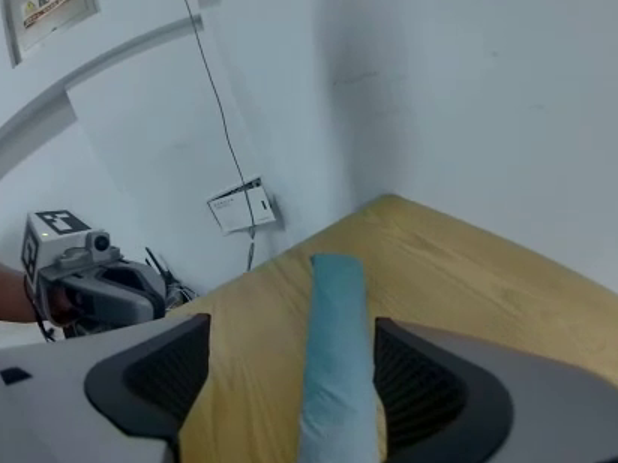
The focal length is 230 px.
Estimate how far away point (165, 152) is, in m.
0.91
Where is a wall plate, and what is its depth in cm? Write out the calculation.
Location: (240, 206)
Opposite edges: (233, 189), (251, 229)
Size in pixels = sqrt((251 - 233)^2 + (229 - 189)^2) = 44 px
Real size: about 21.7 cm
Distance = focal length * real size / size in pixels = 230 * 21.7 / 44 = 113.4 cm
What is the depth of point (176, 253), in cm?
109.1
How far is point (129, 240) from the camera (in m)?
1.02
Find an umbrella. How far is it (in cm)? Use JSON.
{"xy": [338, 393], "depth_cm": 14.6}
